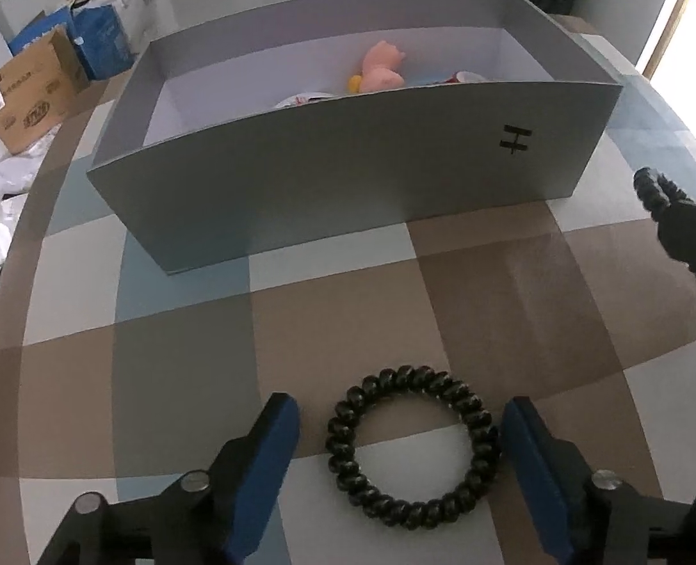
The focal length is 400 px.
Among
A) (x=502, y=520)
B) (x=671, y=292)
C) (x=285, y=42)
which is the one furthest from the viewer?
(x=285, y=42)

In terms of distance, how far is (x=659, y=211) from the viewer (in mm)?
98

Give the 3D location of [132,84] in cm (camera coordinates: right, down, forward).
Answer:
(-9.2, -8.2, 13.1)

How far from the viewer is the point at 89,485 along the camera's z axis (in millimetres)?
113

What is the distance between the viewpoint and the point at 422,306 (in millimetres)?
137

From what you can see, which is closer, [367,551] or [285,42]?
[367,551]

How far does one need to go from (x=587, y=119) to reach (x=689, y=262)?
0.063 metres

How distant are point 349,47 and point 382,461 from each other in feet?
0.607

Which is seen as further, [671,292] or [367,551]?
[671,292]

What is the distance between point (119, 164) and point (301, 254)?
0.077m

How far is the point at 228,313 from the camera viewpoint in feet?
0.468

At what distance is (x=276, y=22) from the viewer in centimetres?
15.6

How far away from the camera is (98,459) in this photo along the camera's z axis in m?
0.118

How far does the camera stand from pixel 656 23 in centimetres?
24.6

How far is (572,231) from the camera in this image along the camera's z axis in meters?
0.146

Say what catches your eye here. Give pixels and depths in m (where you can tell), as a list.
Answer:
- black coil hair tie [413, 445]
- pink toy [381, 66]: 0.174 m
- grey box [335, 190]: 0.132 m
- checked cloth [527, 279]: 0.138 m

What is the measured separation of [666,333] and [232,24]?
0.766 ft

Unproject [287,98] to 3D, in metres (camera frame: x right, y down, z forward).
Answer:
(-0.034, -0.099, 0.195)
